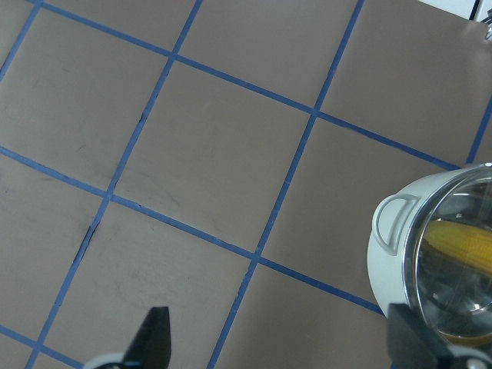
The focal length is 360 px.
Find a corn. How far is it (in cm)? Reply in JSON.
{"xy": [465, 242], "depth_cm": 43.7}
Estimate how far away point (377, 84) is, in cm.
55.2
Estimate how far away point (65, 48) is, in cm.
56.4
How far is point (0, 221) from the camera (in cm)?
53.3
